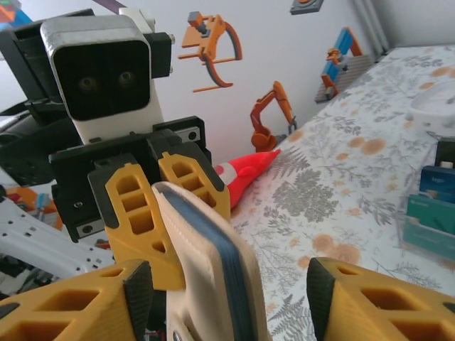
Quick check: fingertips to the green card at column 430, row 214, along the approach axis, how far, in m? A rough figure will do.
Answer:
0.18m.
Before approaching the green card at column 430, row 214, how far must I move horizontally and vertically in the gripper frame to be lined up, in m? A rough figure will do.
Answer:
0.22m to the right; 0.11m down.
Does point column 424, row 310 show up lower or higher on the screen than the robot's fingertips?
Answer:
Lower.
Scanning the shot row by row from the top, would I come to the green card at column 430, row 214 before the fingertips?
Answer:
Yes.
